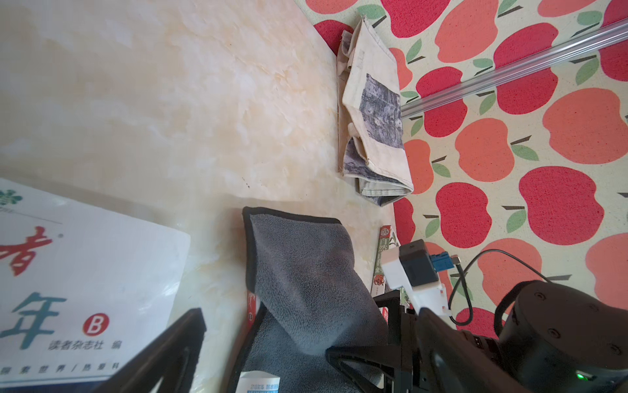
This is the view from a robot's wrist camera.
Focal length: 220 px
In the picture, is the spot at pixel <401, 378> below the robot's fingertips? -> Yes.
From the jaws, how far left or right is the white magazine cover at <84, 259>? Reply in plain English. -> For the white magazine cover at <84, 259>: 5.1 in left.
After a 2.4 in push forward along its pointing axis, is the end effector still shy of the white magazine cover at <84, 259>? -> No.
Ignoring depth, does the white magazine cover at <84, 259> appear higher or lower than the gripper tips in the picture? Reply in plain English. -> The white magazine cover at <84, 259> is higher in the picture.
